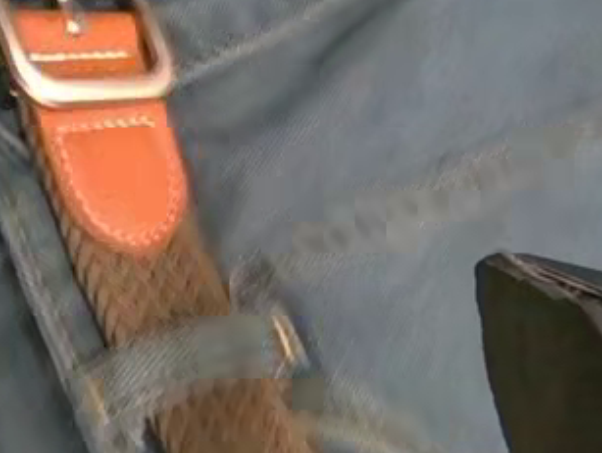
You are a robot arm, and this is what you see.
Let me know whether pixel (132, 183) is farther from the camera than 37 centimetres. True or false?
false
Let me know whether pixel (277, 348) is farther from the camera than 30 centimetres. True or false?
false
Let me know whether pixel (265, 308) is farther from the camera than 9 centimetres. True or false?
true
